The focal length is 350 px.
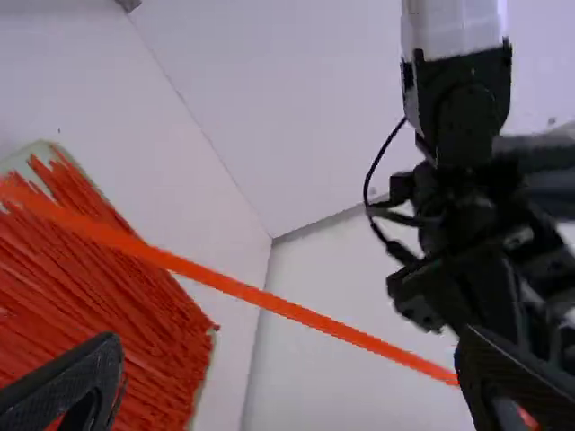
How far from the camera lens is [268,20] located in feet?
2.28

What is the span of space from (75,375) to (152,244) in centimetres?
47.2

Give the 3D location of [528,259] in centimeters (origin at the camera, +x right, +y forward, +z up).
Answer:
(13.7, 19.9, -2.3)

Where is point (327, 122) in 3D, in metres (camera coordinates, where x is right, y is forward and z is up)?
(0.088, 0.802, 0.221)

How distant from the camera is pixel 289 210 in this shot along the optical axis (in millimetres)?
932

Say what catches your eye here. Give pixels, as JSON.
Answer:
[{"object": "strap", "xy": [269, 302]}]

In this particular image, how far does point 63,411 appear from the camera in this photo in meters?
0.07

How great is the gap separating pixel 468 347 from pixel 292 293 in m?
0.73

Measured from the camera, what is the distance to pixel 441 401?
490 mm

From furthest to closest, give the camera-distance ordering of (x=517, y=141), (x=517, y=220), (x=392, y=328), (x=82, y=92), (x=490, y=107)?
(x=392, y=328)
(x=82, y=92)
(x=517, y=141)
(x=490, y=107)
(x=517, y=220)

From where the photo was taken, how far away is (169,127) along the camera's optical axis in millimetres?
687

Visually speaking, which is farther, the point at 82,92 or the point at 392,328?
the point at 392,328

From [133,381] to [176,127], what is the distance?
1.614 feet

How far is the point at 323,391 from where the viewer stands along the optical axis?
22.64 inches

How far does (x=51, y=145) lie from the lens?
41.4cm

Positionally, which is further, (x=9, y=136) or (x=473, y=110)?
(x=9, y=136)

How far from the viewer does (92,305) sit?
381mm

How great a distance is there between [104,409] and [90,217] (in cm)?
39.7
